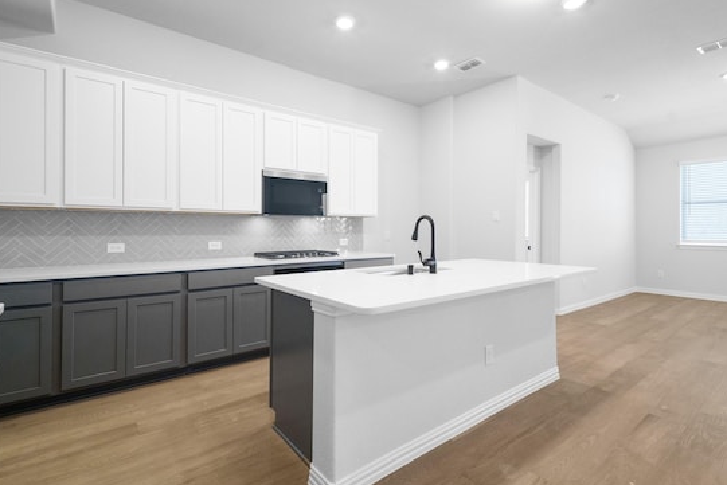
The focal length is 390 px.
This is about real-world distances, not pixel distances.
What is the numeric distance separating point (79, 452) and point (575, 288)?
18.1 feet

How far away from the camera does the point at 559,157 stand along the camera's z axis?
202 inches

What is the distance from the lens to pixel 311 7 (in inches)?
121

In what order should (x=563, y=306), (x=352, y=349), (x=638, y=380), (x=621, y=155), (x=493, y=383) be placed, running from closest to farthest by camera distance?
1. (x=352, y=349)
2. (x=493, y=383)
3. (x=638, y=380)
4. (x=563, y=306)
5. (x=621, y=155)

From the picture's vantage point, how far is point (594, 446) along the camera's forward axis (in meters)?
2.13

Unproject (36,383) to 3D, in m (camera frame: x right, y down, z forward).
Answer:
(-2.04, 0.88, 2.49)

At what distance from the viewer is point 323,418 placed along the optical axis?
1.81m

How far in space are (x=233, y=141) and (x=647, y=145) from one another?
7.08 m

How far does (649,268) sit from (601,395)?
5.42 meters

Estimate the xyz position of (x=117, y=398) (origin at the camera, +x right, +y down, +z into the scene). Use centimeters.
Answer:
(-169, 107, 273)

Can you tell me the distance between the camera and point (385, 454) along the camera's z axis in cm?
193

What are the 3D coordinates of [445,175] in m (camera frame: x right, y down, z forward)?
(1.07, -0.88, 5.10)

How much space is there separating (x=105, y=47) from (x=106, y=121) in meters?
0.72

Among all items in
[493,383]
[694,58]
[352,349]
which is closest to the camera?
[352,349]

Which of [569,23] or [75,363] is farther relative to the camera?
[569,23]

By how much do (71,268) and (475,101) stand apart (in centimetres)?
439

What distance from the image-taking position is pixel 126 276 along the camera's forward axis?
2778 mm

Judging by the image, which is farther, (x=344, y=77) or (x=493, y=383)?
(x=344, y=77)

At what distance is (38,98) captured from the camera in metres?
2.65

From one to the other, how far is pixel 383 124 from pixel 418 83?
0.69 m

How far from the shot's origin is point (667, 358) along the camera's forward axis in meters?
3.50

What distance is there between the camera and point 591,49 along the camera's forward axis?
3.69 metres

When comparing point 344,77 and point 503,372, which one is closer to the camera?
point 503,372
